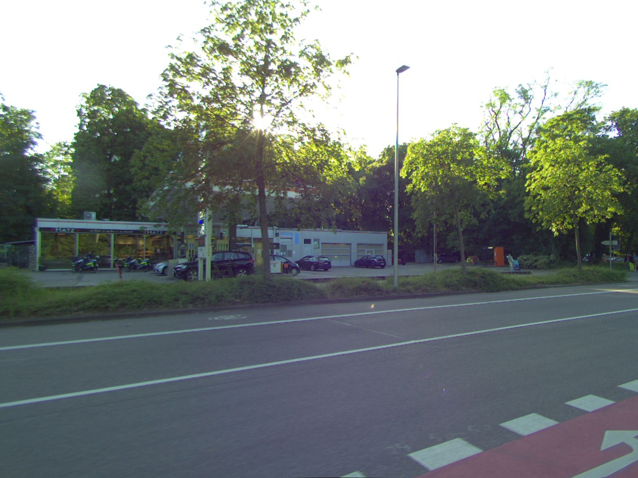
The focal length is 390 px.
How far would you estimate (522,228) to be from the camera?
45.8 meters

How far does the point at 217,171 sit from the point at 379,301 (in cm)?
608

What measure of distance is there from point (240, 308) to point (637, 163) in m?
39.2

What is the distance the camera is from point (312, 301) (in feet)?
41.2

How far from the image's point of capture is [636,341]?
6132 mm

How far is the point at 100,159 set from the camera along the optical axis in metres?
47.8

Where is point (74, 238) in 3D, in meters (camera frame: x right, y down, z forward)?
(-20.35, 0.00, 34.00)

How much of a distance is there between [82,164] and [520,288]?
153 feet

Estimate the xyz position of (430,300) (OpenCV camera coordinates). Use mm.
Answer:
(3492, 1851, 12026)

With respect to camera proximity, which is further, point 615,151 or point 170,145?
point 615,151

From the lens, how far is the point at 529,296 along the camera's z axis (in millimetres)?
12501

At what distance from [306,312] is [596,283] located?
15669 millimetres

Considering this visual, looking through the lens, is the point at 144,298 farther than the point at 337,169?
No

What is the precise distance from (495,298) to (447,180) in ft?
18.8

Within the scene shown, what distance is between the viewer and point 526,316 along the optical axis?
27.5 feet

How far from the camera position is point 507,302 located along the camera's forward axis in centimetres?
1107

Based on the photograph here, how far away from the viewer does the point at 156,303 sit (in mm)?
11010

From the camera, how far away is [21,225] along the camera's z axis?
4405 cm

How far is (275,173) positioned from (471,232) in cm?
4481

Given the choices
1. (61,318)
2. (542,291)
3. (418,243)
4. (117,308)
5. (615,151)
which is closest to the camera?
(61,318)

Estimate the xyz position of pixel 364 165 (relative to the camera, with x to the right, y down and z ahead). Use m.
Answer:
(7.98, -12.29, 67.50)

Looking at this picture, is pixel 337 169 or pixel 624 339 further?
pixel 337 169

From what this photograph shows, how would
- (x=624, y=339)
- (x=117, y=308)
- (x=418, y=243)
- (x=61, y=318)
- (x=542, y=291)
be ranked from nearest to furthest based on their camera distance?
(x=624, y=339) → (x=61, y=318) → (x=117, y=308) → (x=542, y=291) → (x=418, y=243)
